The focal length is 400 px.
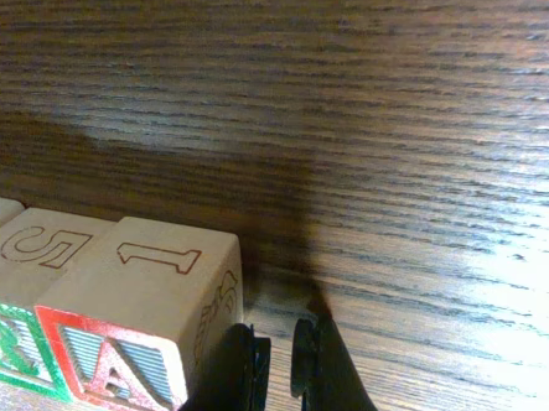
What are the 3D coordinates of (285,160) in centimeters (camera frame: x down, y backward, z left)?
(-0.9, -7.7, -0.2)

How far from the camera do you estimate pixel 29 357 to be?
0.272 ft

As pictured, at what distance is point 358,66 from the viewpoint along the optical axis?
0.212 ft

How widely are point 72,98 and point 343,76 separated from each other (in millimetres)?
56

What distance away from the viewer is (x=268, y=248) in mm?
89

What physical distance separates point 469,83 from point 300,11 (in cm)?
2.8

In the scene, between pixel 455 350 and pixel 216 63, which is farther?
pixel 455 350

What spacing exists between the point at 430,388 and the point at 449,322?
2.2cm

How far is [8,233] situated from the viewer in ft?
0.305

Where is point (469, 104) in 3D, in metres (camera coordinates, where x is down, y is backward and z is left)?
(-0.016, -0.063, -0.030)

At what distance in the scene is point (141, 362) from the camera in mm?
73

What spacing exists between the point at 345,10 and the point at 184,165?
4.3 cm

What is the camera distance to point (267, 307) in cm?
9.9

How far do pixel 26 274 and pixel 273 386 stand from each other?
0.072 metres

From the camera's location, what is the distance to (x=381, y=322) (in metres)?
0.092

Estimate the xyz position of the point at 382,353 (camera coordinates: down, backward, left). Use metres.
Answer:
(0.035, -0.097, -0.025)

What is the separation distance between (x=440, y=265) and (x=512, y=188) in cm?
2.0

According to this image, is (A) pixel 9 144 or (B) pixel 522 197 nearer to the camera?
(B) pixel 522 197

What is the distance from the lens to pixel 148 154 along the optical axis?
0.085m

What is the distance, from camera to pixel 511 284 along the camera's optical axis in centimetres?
7.8

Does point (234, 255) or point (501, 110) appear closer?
point (501, 110)
